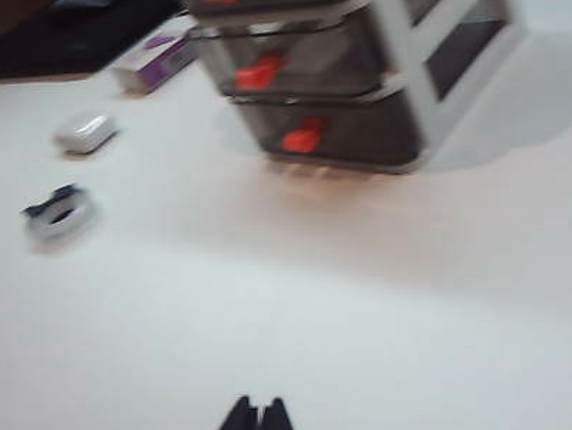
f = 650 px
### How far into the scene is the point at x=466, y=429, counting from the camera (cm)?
23.2 cm

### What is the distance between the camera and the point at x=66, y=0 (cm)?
88.5 cm

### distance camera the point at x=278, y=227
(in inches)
14.7 in

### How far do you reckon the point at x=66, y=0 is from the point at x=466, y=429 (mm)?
830 mm

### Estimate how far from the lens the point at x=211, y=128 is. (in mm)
514 mm

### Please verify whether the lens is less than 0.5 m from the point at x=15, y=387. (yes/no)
Yes

